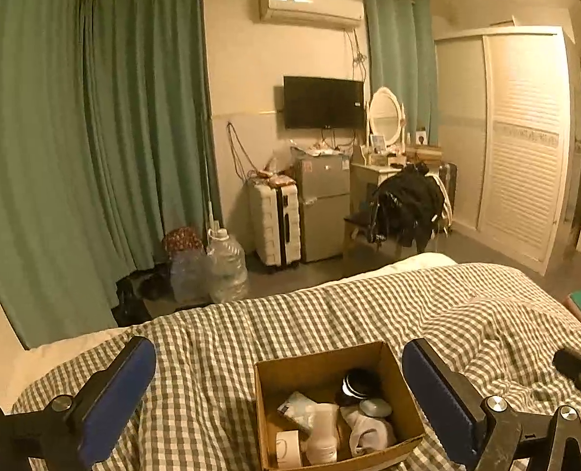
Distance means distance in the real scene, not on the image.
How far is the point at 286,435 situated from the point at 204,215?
218.2 cm

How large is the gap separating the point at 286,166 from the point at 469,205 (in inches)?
73.32

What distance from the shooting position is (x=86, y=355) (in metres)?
0.513

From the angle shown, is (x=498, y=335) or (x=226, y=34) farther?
(x=226, y=34)

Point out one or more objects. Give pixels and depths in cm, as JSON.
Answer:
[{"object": "white pump bottle", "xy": [323, 433], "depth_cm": 38.3}, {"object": "black jar", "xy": [361, 384], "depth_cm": 44.5}, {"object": "gingham duvet", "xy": [241, 340], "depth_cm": 57.0}, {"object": "open cardboard box", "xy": [324, 362], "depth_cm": 45.3}, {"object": "tissue pack", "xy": [297, 409], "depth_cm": 43.2}]

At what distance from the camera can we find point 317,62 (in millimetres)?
2216

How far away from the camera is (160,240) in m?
2.297

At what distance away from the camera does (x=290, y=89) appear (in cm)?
215.6

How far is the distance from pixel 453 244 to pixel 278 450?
271.5cm

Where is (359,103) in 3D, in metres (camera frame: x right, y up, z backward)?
(0.599, 1.148, -2.398)

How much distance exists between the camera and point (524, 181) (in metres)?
1.949

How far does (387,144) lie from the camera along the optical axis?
2.542m

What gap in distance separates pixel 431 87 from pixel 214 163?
229.7 centimetres

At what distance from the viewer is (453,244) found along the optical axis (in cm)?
253.8

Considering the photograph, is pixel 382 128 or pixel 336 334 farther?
pixel 382 128

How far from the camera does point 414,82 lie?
247.2cm

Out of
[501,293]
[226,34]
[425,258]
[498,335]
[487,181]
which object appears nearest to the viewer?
[498,335]

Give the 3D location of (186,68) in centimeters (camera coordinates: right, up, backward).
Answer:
(-76.7, 128.1, -192.9)
